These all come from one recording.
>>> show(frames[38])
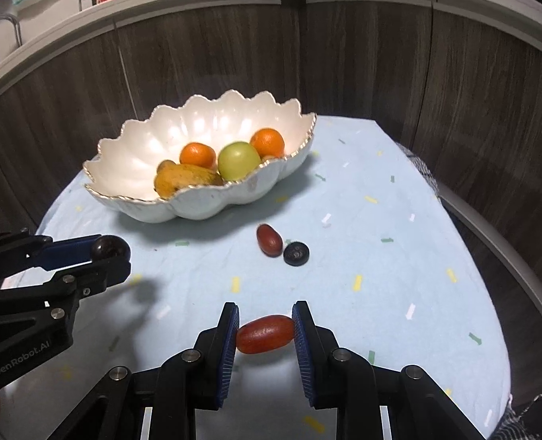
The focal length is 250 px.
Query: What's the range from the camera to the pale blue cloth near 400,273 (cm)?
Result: 18.3 cm.
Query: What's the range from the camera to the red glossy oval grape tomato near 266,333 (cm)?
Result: 11.4 cm.
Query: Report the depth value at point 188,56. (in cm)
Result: 44.8 cm.
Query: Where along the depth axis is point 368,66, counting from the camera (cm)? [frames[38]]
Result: 39.9 cm.
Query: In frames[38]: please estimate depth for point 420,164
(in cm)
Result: 32.0 cm.
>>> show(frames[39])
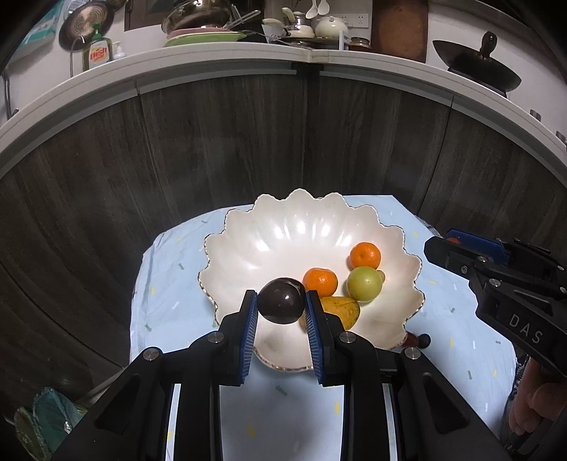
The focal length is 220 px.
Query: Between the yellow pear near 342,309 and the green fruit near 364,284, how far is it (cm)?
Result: 4.5 cm.
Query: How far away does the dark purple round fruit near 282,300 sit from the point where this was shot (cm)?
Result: 10.9 cm.
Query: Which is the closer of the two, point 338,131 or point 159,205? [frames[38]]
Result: Point 159,205.
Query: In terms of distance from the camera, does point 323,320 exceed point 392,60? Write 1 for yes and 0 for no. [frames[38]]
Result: 0
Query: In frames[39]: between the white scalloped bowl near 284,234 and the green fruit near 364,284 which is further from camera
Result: The white scalloped bowl.
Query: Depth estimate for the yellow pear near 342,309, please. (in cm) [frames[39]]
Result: 23.5 cm.
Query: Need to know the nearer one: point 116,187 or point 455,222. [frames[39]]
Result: Point 116,187.
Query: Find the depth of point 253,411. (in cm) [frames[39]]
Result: 18.1 cm.
